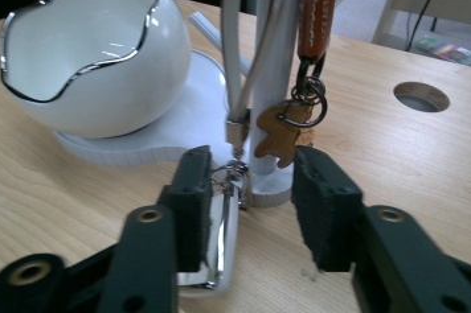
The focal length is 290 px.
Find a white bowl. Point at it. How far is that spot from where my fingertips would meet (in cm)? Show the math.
Where the fingertips would meet: at (252, 171), depth ≈ 11.2 cm
White bowl: at (97, 50), depth ≈ 25.7 cm
Forward = object depth - fingertip depth = 25.7 - 11.2 = 14.5 cm
Right of the fingertips ≈ -12.7 cm
Down from the fingertips ≈ -10.0 cm
Total distance = √(forward² + right² + down²) = √(14.5² + (-12.7)² + (-10.0)²) = 21.7 cm
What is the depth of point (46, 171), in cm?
22.5
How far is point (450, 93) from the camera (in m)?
0.281
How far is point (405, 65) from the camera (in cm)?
31.7
